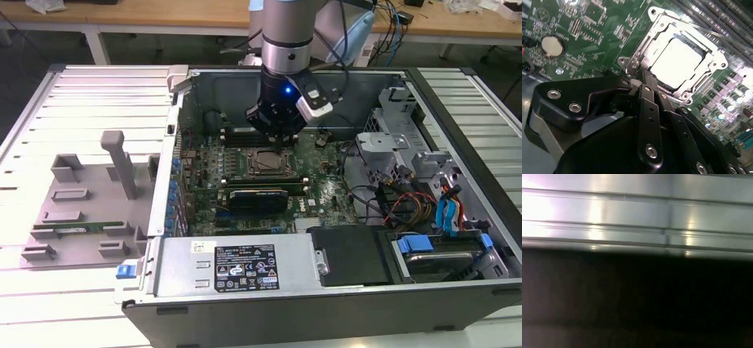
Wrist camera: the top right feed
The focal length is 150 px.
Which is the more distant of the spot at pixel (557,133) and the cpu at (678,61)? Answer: the cpu at (678,61)
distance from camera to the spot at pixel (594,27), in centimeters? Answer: 14.5 cm
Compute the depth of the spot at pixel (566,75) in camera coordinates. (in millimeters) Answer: 168 mm
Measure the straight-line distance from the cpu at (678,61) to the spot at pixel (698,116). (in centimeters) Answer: 8.8 cm
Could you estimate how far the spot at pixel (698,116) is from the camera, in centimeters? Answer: 19.8 cm
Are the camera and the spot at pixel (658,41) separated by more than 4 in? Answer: yes
